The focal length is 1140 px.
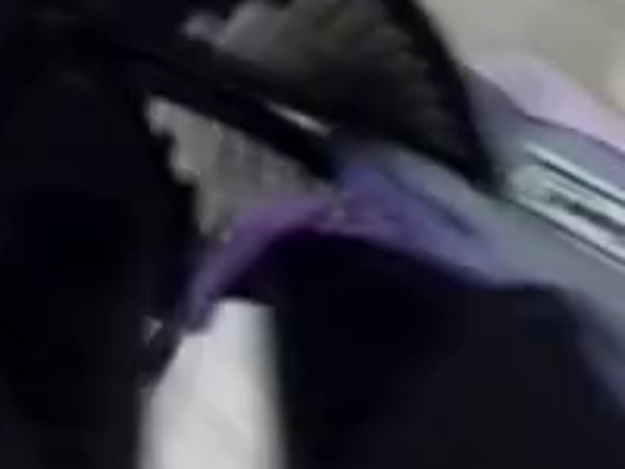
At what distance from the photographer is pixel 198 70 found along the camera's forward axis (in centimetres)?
20.5

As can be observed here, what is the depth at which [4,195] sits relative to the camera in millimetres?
199

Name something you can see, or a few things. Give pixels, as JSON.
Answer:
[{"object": "purple zipper", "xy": [251, 242]}]

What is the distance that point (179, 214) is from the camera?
207mm

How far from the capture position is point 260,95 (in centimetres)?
21.4

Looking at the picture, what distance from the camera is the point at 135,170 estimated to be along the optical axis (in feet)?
0.67

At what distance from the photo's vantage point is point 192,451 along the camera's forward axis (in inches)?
13.28

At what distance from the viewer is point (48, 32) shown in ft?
0.63
